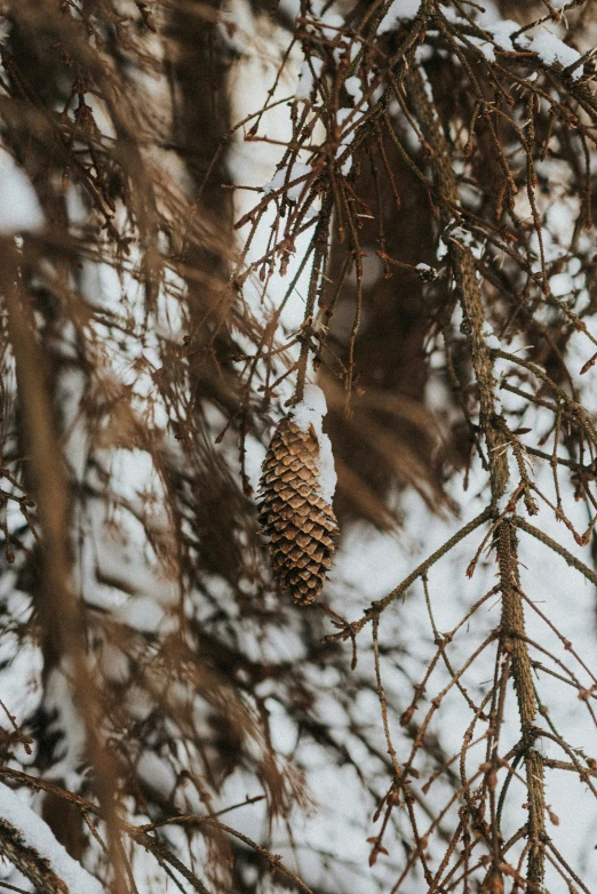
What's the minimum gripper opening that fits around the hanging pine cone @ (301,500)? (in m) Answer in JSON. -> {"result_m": 0.039}
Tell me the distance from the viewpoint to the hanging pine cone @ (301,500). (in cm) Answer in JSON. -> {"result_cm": 58.6}
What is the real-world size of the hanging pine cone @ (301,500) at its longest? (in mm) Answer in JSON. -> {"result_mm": 123}
